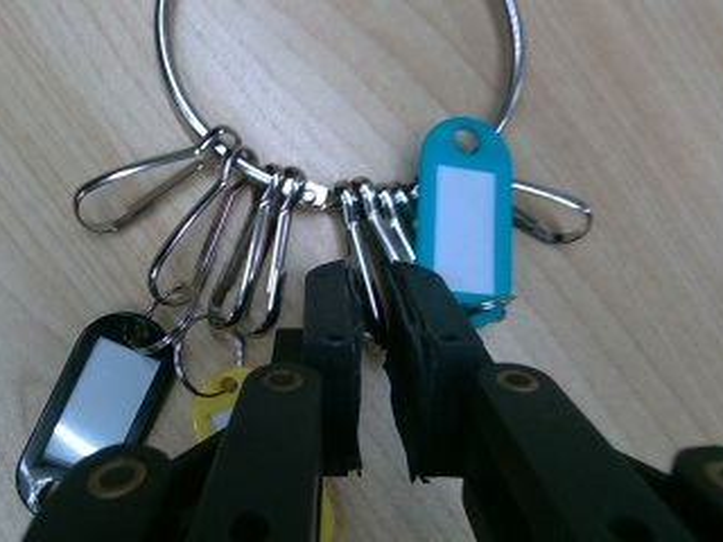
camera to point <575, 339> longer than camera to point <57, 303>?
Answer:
yes
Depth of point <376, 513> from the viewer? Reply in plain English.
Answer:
Judging by eye, point <376, 513> is 12.1 cm from the camera.
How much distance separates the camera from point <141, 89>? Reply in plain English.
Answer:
Point <141, 89> lies at roughly 11.6 cm from the camera.
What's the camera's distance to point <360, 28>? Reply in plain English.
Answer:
Seen from the camera, point <360, 28> lies at a depth of 12.6 cm.
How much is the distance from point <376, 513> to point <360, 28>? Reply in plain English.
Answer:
The actual distance between point <376, 513> and point <360, 28> is close to 12.2 cm.
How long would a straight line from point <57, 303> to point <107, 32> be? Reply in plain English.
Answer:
The segment joining point <57, 303> and point <107, 32> has a length of 6.7 cm.
